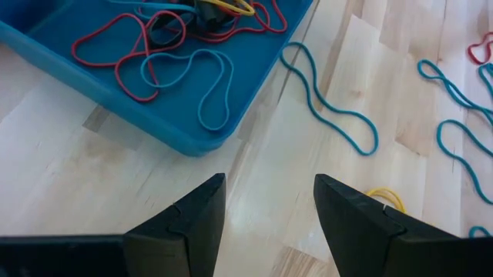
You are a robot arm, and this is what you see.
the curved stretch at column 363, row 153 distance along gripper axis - 13.4 cm
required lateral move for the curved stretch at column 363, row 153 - right
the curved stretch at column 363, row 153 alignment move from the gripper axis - right by 10.5 cm and down by 4.2 cm
